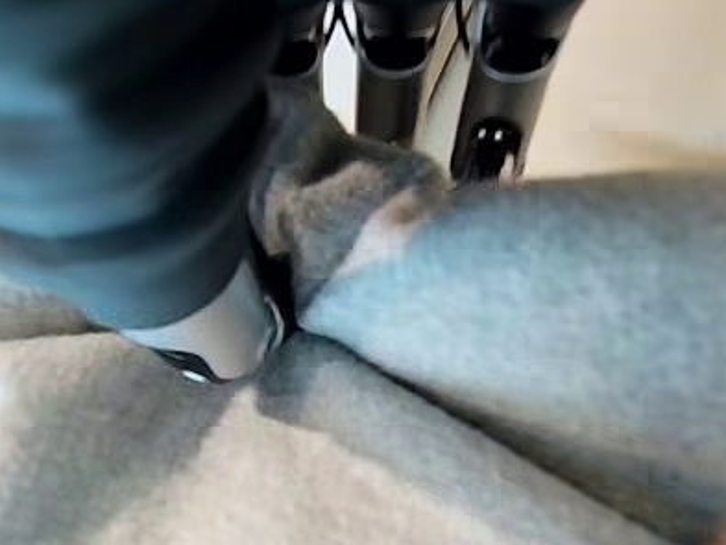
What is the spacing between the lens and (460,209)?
3.83 inches

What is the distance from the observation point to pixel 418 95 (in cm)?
13.9

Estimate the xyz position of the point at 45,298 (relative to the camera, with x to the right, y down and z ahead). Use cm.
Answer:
(-5.6, 0.4, 9.6)

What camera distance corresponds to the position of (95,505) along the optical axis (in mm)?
93

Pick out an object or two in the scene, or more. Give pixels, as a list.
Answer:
- fabric (442, 444)

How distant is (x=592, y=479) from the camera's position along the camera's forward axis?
0.345ft

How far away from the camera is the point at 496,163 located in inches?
5.49

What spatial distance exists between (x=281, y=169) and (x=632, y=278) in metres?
0.058

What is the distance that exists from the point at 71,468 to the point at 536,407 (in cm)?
8.0

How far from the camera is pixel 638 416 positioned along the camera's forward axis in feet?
0.335

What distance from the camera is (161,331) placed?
83 millimetres

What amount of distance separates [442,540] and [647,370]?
4.2 centimetres

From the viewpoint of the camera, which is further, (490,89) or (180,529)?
(490,89)

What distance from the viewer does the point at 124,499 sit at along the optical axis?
0.309ft

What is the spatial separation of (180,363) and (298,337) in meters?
0.023

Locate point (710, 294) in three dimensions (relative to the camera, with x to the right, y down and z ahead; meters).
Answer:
(0.051, 0.004, 0.096)

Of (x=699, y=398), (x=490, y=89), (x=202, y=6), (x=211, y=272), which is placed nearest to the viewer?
(x=202, y=6)

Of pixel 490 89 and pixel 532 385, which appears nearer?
pixel 532 385
